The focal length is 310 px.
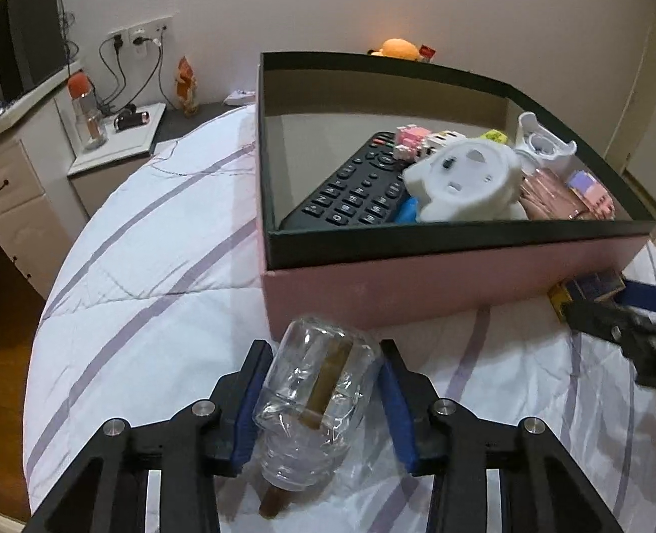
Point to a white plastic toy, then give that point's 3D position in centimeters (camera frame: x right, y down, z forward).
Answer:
(464, 185), at (5.3, -3.2, 11.0)

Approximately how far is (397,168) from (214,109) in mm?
1027

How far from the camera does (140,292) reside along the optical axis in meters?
0.128

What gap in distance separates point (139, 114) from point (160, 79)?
7.64 inches

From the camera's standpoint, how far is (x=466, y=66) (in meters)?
1.170

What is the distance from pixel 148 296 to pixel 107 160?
0.851 m

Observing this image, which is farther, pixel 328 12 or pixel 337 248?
pixel 328 12

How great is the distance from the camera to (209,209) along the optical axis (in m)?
0.167

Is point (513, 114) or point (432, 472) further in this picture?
point (513, 114)

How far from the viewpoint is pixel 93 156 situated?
0.703 meters

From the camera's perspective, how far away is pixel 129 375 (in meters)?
0.102

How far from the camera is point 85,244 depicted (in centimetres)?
14.7

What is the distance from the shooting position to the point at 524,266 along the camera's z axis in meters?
0.115

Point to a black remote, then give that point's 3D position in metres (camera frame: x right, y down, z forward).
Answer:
(353, 190), at (0.014, -0.040, 0.159)

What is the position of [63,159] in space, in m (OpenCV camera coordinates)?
(-0.785, -0.322, 0.634)

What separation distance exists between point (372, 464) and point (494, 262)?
0.086m

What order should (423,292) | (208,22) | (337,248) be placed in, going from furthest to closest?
(208,22), (423,292), (337,248)

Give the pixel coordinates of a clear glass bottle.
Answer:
(316, 404)

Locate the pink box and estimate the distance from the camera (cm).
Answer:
[429,285], 10.9 cm

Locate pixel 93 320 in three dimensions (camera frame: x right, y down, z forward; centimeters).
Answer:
(-11.0, 2.5, 11.5)

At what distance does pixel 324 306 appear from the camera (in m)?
0.107
